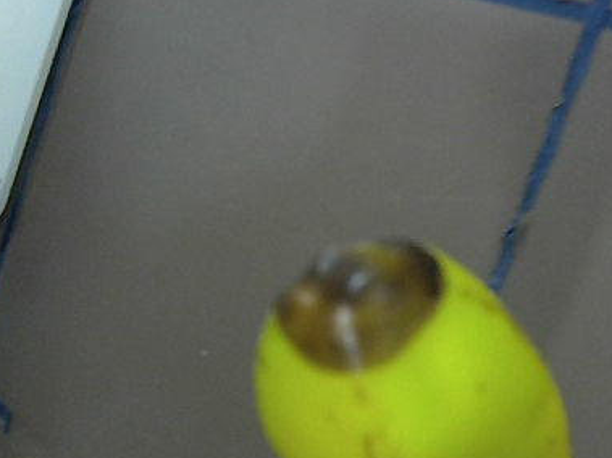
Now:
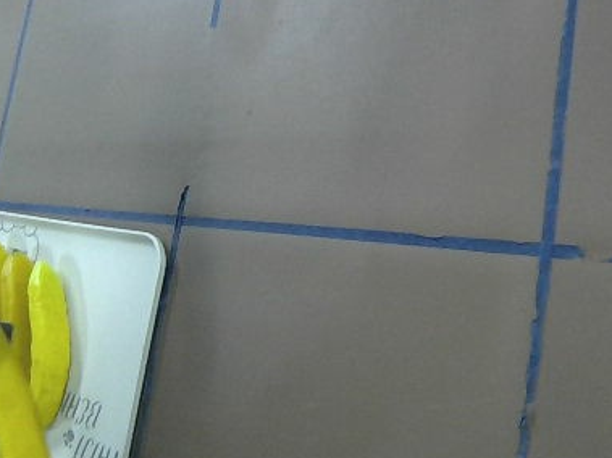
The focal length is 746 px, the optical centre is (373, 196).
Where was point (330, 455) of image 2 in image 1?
[249, 230]
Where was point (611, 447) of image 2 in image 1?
out of view
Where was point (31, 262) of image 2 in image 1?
out of view
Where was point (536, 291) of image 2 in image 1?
[568, 68]
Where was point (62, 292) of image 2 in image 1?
out of view
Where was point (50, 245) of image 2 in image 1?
out of view
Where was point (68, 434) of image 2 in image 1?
out of view
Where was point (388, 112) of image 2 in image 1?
out of view
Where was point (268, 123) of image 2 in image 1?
out of view
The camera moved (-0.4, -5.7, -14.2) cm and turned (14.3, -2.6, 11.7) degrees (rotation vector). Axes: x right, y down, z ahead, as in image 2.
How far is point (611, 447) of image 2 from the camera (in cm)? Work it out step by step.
In image 1: out of view, so can't triangulate
Depth by eye ≈ 46.9 cm
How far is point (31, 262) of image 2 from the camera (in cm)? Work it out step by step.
In image 1: out of view, so can't triangulate
Depth by eye ≈ 88.7 cm
